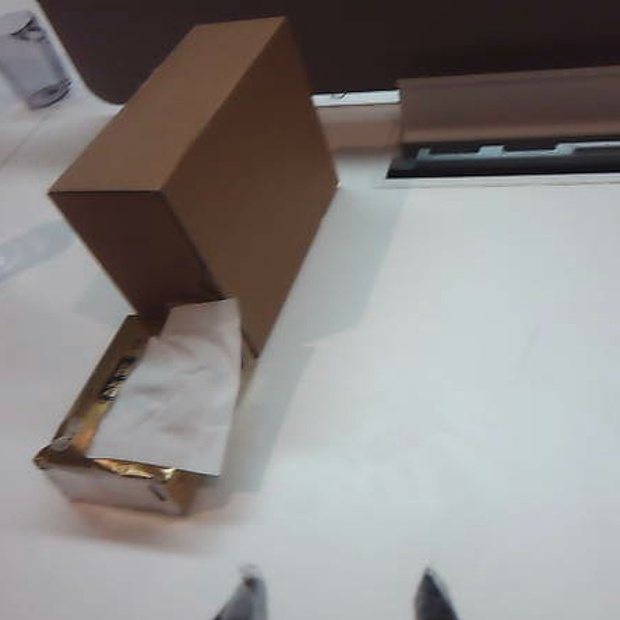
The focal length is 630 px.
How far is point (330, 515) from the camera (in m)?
0.433
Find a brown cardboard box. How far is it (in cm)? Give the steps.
Location: (198, 194)
Edge pixels: (56, 203), (281, 305)
Size in the image = √((281 - 56)² + (305 - 203)²) = 247 px
Actual size ≈ 19.0 cm
Distance = focal length · actual size / size in the image = 630 · 19.0 / 247 = 48.5 cm
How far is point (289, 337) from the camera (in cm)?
54.7
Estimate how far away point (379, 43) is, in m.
0.696
